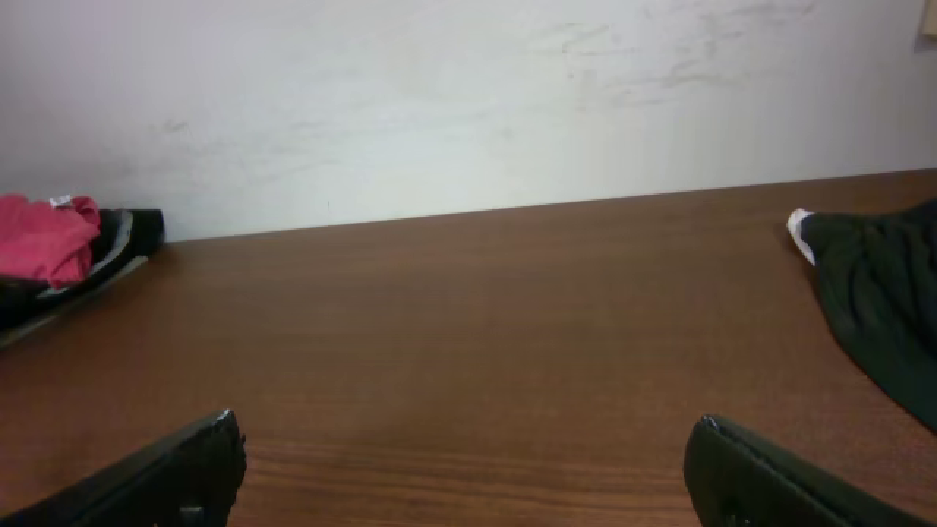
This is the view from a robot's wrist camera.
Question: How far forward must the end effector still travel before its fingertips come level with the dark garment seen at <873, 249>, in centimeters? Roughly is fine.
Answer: 28 centimeters.

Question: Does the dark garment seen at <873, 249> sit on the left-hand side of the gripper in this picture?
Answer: no

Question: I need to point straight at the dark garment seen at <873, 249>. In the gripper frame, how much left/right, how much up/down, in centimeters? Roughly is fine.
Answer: Right by 32 centimeters; down by 8 centimeters.

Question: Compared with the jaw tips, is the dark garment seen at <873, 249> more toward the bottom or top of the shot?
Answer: Top.

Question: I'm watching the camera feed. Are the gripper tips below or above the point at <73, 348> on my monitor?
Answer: Below.

